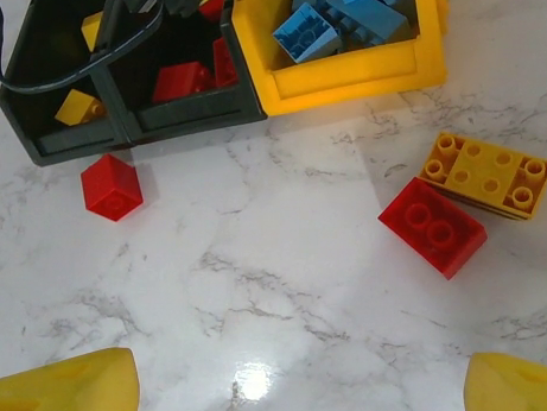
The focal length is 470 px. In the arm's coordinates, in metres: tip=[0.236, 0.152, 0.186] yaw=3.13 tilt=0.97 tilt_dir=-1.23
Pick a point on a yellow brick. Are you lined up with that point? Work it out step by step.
Yellow brick: pixel (490, 176)
Where the gripper would land if lowered vertically: (456, 404)
Offset right in the picture ≈ 0.036 m
Offset up in the picture ≈ 0.109 m
Picture right, in the arm's axes = (cos(yaw), sin(yaw)) = (cos(3.13), sin(3.13)) = (-1.000, 0.012)
Picture up, in the arm's axes = (-sin(yaw), cos(yaw)) = (-0.012, -1.000)
Move = offset right × picture right + offset up × picture up = 0.036 × (-1.000, 0.012) + 0.109 × (-0.012, -1.000) = (-0.037, -0.109) m
Goal = tip + move = (0.236, 0.152) + (-0.037, -0.109) = (0.199, 0.043) m
Distance to move = √((-0.037)² + (-0.109)²) = 0.115 m
Lined up (within 0.02 m)? 0.115 ≥ 0.02, so no
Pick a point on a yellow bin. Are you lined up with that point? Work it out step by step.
Yellow bin: pixel (408, 65)
Where the gripper would land if lowered vertically: (456, 404)
Offset right in the picture ≈ 0.004 m
Offset up in the picture ≈ 0.182 m
Picture right, in the arm's axes = (cos(yaw), sin(yaw)) = (cos(3.13), sin(3.13)) = (-1.000, 0.012)
Picture up, in the arm's axes = (-sin(yaw), cos(yaw)) = (-0.012, -1.000)
Move = offset right × picture right + offset up × picture up = 0.004 × (-1.000, 0.012) + 0.182 × (-0.012, -1.000) = (-0.006, -0.182) m
Goal = tip + move = (0.236, 0.152) + (-0.006, -0.182) = (0.230, -0.030) m
Distance to move = √((-0.006)² + (-0.182)²) = 0.182 m
Lined up (within 0.02 m)? 0.182 ≥ 0.02, so no
